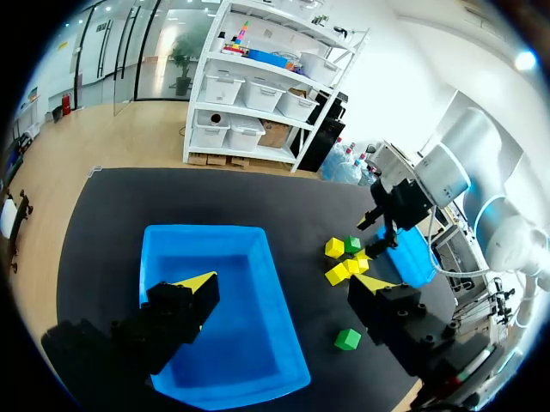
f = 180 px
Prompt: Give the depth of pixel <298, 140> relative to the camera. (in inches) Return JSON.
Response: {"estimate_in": 73.4}

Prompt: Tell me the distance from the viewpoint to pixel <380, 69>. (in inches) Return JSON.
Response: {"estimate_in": 61.7}

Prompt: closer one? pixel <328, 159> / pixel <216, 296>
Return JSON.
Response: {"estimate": "pixel <216, 296>"}

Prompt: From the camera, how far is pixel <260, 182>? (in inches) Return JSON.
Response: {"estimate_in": 17.5}

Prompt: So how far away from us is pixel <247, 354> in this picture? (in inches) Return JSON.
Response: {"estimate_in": 7.5}

